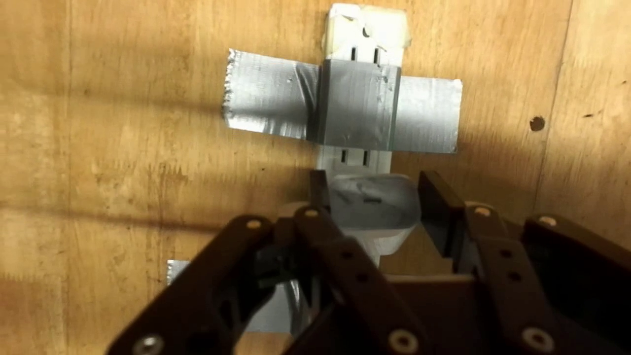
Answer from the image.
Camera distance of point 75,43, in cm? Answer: The camera is 22.1 cm from point 75,43.
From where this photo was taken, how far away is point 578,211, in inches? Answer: Close to 9.7 in.
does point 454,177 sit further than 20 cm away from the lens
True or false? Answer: true
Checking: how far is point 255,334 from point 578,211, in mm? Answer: It comes to 237 mm.
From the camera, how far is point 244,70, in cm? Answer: Approximately 22.7 cm.
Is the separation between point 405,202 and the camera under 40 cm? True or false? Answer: true
